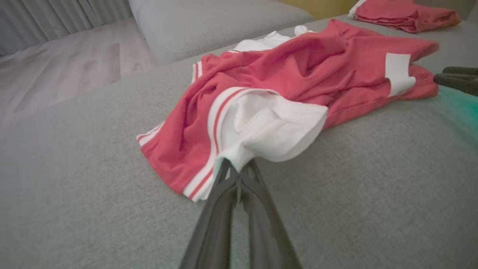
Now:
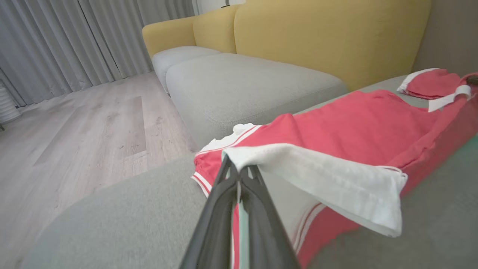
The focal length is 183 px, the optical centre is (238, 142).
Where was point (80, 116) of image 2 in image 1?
[57, 65]
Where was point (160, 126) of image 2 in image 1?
[136, 73]
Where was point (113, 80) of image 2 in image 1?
[91, 27]
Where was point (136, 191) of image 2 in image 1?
[75, 99]
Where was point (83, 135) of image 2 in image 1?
[60, 83]
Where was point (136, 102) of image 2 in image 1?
[114, 49]
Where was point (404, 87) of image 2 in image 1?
[354, 11]
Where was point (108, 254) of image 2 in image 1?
[40, 137]
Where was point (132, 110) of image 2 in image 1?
[110, 57]
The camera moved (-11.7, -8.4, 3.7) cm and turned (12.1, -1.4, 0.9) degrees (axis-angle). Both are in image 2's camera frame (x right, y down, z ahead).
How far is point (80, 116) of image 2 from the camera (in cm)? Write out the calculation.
Match in image 1: (57, 65)
Lens distortion: too large to triangulate
Estimated depth ≈ 171.1 cm
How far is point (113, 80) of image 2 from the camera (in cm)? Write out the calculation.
Match in image 1: (91, 27)
Lens distortion: too large to triangulate
Estimated depth ≈ 285.0 cm
